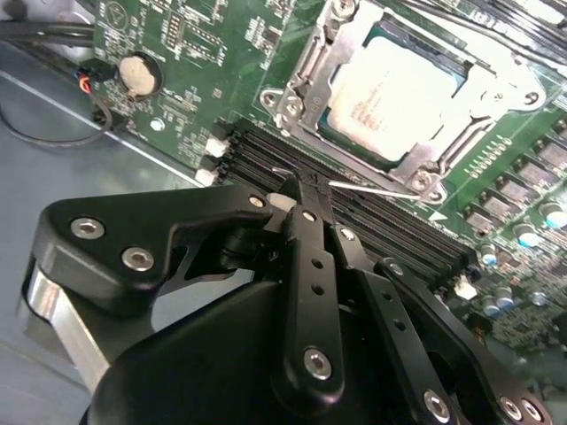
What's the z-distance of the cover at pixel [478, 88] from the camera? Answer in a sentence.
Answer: The distance between the lens and the cover at pixel [478, 88] is 13.5 centimetres.
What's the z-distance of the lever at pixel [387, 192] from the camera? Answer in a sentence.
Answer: The distance between the lens and the lever at pixel [387, 192] is 17.7 centimetres.
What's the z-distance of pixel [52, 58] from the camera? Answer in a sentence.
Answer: The distance between the lens and pixel [52, 58] is 21.2 centimetres.
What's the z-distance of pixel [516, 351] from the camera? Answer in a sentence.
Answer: The distance between the lens and pixel [516, 351] is 21.5 centimetres.
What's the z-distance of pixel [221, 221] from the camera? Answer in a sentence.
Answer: The distance between the lens and pixel [221, 221] is 9.7 centimetres.
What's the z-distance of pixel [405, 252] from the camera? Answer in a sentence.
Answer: The distance between the lens and pixel [405, 252] is 19.5 centimetres.
